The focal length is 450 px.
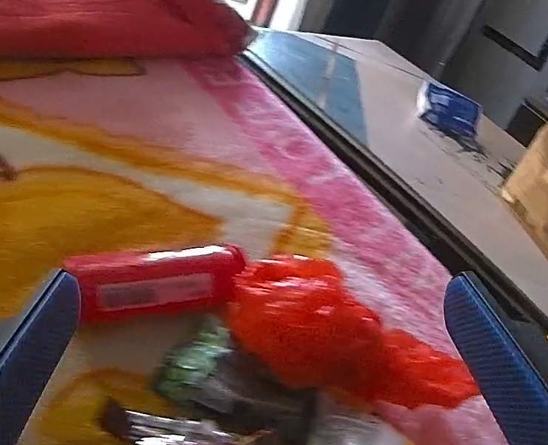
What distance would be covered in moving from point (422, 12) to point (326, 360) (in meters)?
2.224

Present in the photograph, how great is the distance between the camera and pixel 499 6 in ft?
6.554

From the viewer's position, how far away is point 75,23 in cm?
34.9

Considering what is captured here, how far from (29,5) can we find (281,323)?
351 millimetres

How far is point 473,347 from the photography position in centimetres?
10.0

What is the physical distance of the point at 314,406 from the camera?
20.3 cm

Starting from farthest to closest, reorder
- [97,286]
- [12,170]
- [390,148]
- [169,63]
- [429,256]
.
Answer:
[390,148] > [169,63] > [429,256] > [12,170] > [97,286]

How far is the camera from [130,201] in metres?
0.275

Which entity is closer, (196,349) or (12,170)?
(196,349)

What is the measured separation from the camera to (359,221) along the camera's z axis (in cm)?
35.4

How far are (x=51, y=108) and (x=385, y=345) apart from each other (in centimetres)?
28.3

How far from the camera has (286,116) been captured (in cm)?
43.7

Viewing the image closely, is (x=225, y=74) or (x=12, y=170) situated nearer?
(x=12, y=170)

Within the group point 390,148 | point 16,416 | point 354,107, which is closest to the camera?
point 16,416

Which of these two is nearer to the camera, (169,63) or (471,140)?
(169,63)

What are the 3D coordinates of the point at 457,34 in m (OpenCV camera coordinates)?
(0.918, -0.894, 1.960)

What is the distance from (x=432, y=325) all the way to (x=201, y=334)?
0.167m

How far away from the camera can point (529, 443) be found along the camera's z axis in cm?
7.0

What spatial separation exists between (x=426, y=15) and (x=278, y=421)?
7.367 ft

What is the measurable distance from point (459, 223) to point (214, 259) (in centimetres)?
57.2

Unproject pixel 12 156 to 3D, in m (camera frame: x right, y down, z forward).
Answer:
(-0.170, -0.038, 0.257)

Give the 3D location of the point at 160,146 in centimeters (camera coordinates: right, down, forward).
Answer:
(-8.5, -5.5, 32.6)

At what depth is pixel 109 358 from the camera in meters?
0.195
